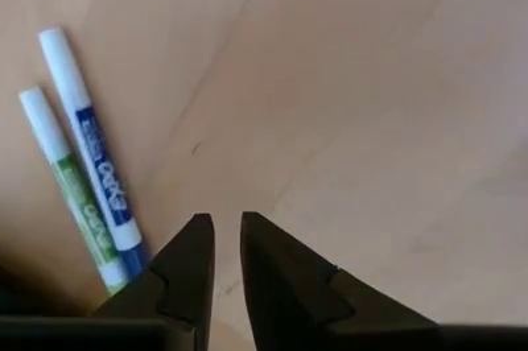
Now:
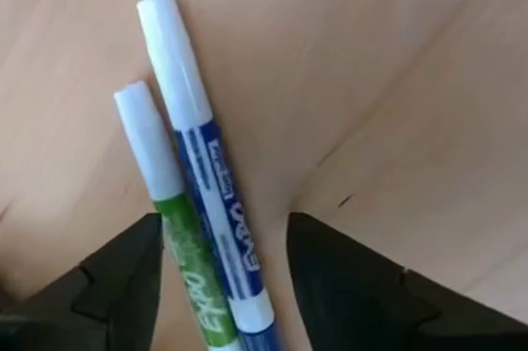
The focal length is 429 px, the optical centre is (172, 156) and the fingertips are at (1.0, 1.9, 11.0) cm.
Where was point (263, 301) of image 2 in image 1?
[132, 228]
